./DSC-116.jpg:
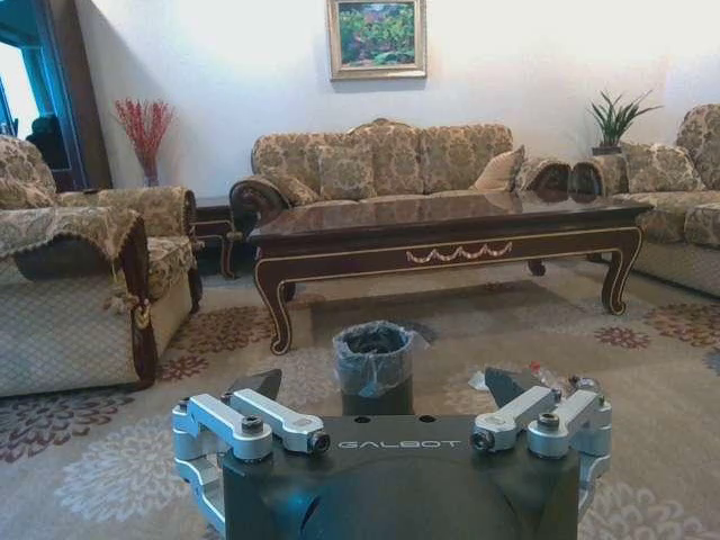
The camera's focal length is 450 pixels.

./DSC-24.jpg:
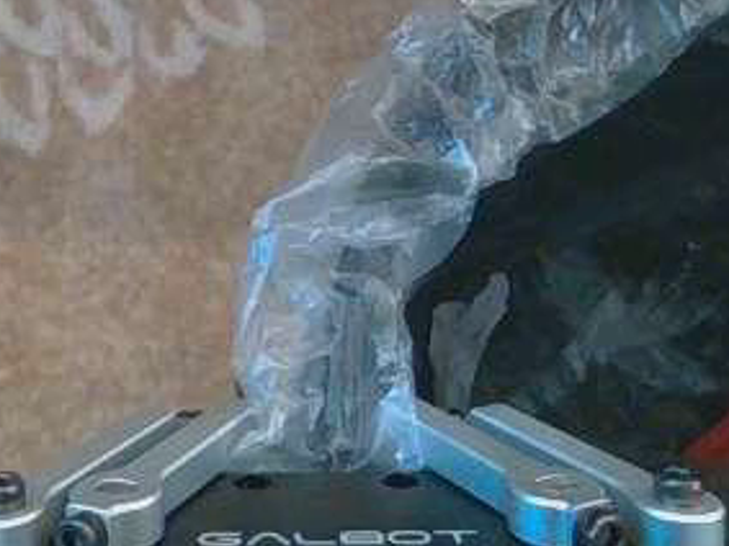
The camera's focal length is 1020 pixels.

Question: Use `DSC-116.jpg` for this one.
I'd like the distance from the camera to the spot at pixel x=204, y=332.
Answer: ~7.0 ft

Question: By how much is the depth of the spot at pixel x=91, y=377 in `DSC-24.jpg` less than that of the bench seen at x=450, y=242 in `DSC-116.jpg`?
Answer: 4.5 ft

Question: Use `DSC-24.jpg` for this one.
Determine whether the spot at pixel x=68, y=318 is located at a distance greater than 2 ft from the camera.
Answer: no

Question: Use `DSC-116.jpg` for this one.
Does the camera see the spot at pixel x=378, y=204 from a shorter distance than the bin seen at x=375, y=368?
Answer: no

